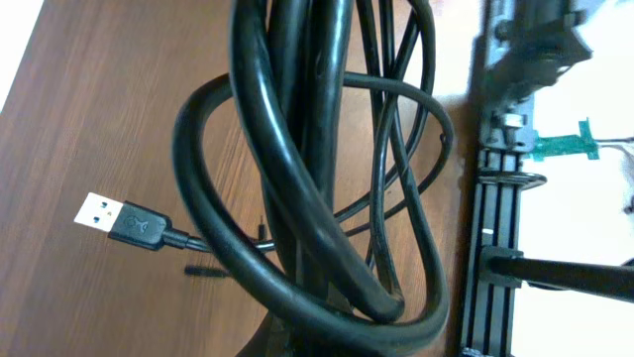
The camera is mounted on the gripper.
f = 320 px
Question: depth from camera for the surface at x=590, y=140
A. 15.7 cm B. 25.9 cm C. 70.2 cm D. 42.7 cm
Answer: D.

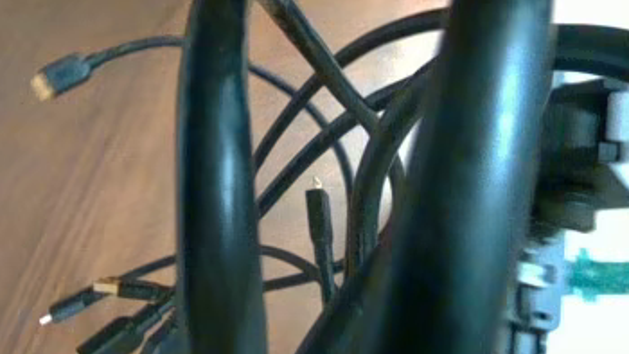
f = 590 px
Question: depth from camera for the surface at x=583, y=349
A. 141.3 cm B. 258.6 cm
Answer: A.

